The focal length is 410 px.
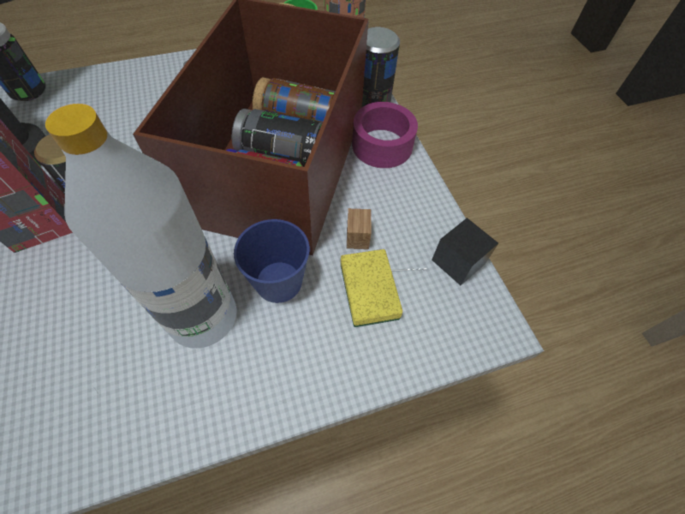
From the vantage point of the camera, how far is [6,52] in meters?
0.652

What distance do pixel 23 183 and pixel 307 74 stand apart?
431 mm

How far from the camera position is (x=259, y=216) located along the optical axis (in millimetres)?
524

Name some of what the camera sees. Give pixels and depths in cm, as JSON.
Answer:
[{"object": "can", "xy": [380, 65], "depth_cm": 64.7}, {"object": "cup", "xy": [273, 259], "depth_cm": 55.6}, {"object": "block", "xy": [359, 229], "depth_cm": 55.1}]

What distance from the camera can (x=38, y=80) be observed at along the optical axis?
0.714 m

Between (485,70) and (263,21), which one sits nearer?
(263,21)

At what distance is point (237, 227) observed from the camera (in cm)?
56.2

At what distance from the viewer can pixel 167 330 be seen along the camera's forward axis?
1.510ft

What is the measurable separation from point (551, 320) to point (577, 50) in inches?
64.91

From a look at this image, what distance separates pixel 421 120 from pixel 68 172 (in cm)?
178.1

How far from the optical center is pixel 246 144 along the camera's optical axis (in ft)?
1.993

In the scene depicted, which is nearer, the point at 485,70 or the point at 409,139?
the point at 409,139

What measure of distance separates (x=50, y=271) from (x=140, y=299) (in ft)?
0.851

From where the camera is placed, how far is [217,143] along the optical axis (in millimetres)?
640

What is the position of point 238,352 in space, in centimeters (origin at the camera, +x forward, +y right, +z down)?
(50.1, -12.7, 11.6)

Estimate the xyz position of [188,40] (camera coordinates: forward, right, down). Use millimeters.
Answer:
(2143, -802, -1128)

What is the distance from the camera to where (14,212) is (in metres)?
0.515

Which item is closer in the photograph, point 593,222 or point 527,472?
point 527,472
